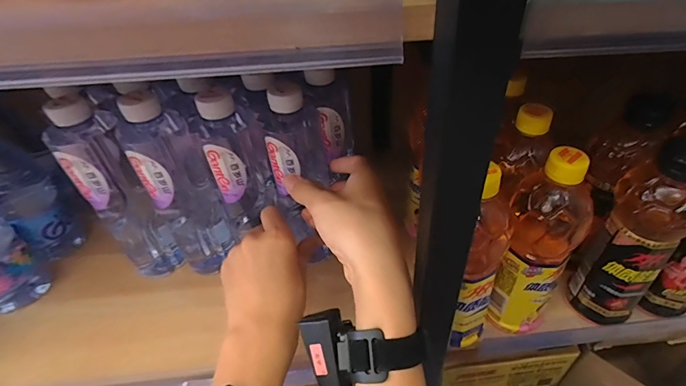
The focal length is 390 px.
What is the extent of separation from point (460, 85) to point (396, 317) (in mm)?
175

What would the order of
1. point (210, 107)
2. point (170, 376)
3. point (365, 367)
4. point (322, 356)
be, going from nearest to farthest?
point (365, 367) < point (322, 356) < point (210, 107) < point (170, 376)

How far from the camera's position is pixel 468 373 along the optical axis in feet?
1.698

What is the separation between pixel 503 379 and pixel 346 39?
53.3 cm

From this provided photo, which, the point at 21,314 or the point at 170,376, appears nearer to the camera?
the point at 170,376

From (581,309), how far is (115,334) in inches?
20.52

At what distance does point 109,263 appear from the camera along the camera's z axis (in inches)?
21.30

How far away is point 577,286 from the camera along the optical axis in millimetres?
415

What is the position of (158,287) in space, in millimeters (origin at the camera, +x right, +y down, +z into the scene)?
(-224, 116, 511)

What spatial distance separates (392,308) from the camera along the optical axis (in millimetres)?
282

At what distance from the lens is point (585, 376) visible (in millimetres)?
536

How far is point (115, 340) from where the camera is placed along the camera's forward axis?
46.3 cm

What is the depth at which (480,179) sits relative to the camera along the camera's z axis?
216 millimetres

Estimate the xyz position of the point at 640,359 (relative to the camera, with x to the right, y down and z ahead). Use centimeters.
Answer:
(53.4, 29.8, 65.5)

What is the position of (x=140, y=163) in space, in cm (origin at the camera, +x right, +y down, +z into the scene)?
(-18.7, -2.8, 39.0)

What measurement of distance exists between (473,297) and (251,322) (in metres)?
0.197

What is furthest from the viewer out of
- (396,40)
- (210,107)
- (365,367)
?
(210,107)

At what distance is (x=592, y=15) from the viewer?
18.4 cm

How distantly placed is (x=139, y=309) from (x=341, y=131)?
31.9 centimetres

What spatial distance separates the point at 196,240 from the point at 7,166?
220 mm

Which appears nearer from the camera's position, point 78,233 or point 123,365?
point 123,365

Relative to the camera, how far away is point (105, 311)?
19.47 inches

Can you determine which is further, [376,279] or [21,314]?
[21,314]
